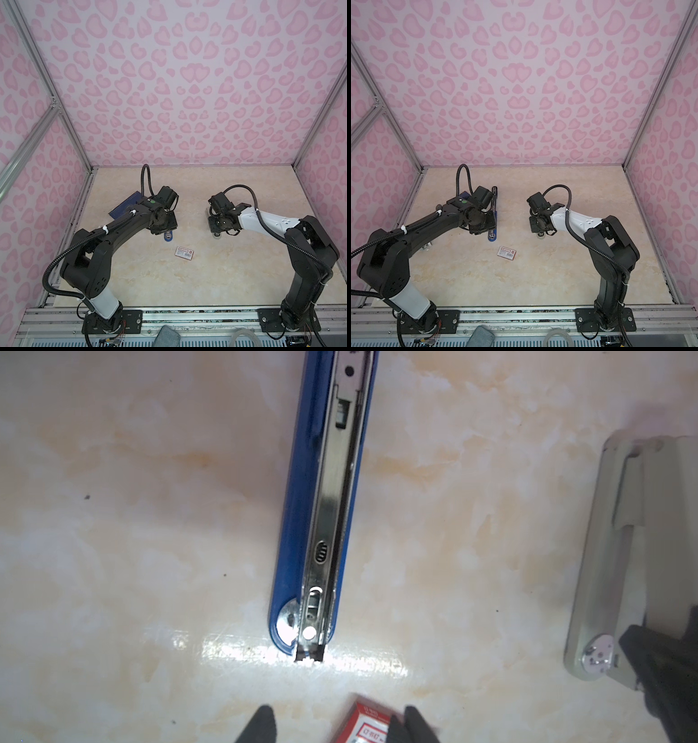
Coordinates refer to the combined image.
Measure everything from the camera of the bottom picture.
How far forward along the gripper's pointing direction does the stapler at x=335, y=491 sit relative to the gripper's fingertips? 6.8 cm
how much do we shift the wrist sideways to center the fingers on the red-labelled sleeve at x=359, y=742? right by 1.6 cm
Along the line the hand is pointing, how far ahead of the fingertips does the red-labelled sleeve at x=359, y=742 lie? 5.4 cm
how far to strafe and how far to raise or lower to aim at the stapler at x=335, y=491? right by 0.2 cm, up by 4.9 cm
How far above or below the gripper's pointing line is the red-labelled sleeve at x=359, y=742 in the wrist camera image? down by 9.1 cm
